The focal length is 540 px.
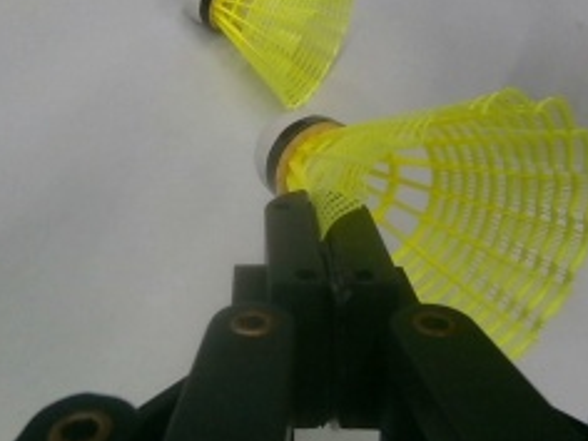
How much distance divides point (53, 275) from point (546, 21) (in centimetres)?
35.2

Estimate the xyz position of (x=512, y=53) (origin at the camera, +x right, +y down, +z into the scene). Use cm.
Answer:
(13.8, -10.7, 35.0)

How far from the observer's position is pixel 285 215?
0.109 meters

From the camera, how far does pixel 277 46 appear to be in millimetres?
232

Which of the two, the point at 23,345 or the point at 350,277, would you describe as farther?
the point at 23,345

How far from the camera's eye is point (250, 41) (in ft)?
0.797

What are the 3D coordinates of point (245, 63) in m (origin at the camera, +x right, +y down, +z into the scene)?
(-0.026, -0.081, 0.277)

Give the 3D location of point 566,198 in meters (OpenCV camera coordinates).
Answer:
(0.057, -0.005, 0.117)

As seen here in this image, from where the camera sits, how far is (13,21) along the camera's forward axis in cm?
24.1

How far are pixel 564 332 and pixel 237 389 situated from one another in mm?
262

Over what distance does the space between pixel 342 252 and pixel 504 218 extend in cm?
5.1

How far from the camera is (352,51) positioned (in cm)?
30.7

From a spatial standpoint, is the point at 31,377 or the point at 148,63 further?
the point at 148,63

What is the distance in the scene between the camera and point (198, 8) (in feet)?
0.846

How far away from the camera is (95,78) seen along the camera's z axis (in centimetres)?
24.4

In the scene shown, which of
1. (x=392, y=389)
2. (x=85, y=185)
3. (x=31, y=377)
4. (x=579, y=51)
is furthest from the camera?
(x=579, y=51)

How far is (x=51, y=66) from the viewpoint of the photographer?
9.41 inches

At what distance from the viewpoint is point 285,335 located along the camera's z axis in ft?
0.227

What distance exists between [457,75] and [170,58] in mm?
171

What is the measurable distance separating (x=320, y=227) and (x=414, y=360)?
0.043m

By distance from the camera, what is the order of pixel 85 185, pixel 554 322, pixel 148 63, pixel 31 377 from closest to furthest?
pixel 31 377
pixel 85 185
pixel 148 63
pixel 554 322

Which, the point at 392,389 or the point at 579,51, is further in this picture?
the point at 579,51

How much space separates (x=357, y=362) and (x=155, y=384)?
0.145 meters
